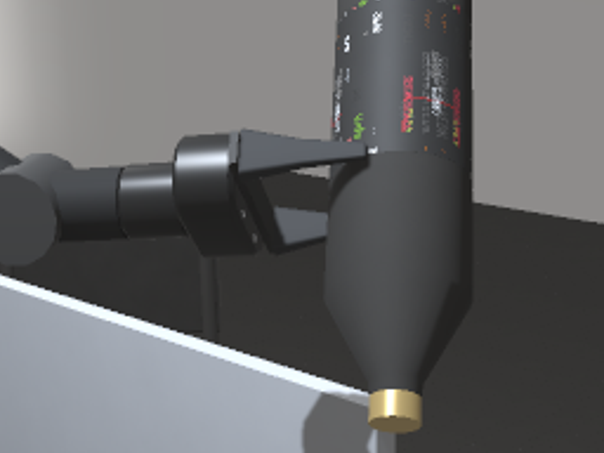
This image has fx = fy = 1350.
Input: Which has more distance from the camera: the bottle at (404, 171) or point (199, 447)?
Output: Point (199, 447).
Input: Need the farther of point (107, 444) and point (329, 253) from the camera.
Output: Point (107, 444).
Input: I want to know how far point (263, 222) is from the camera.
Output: 34.7 inches.
